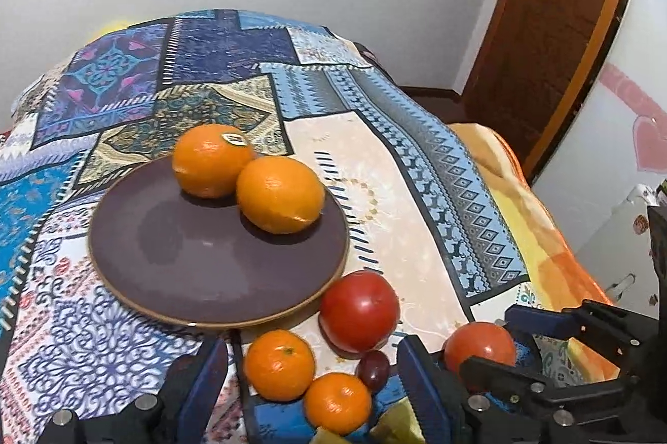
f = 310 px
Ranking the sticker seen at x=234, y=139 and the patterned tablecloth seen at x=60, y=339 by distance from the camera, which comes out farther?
The sticker is the more distant one.
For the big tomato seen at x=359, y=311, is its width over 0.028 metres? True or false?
true
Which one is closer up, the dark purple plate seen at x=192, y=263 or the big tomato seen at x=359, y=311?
The big tomato, by the look of it.
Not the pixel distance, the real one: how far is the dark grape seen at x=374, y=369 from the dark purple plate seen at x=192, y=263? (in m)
Looks like 0.133 metres.
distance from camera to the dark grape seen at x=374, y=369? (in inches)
Roughly 6.5 inches.
